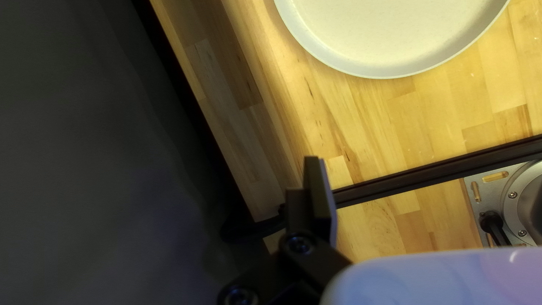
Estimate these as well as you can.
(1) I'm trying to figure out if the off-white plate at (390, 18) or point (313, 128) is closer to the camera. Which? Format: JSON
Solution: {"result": "off-white plate at (390, 18)"}
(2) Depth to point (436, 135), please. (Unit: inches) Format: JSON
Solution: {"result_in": 18.0}
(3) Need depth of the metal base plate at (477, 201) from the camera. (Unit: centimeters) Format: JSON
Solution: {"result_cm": 47.2}
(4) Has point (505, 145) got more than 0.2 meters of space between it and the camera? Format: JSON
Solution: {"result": true}
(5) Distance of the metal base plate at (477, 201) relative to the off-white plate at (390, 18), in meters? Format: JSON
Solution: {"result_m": 0.246}
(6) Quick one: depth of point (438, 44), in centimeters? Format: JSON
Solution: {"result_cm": 42.1}
